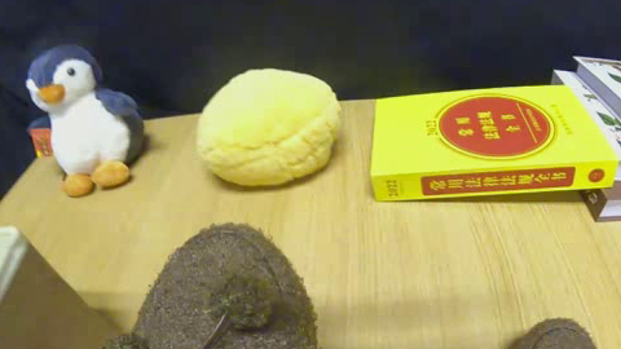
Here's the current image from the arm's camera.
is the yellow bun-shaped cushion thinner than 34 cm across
Yes
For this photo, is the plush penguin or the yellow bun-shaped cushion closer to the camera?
yellow bun-shaped cushion
